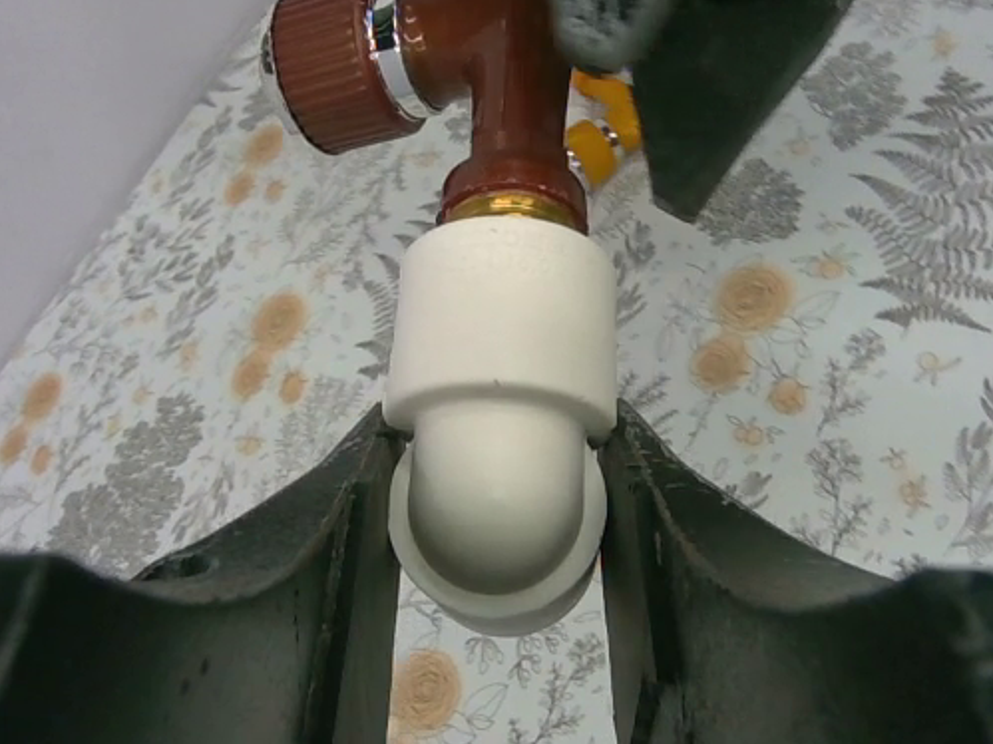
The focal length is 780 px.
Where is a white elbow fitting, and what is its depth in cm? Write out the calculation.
Position in the image: (502, 353)
Edges: (485, 630), (511, 217)
Apparent span = √((511 - 485)² + (630 - 217)²) = 414 px
Real span ≈ 6.2 cm
Distance = focal length · real span / apparent span = 780 · 6.2 / 414 = 11.7 cm
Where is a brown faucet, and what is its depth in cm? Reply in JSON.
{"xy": [367, 54], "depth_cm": 16.9}
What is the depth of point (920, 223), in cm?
39.4
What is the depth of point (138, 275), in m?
0.615
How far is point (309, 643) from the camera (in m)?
0.068
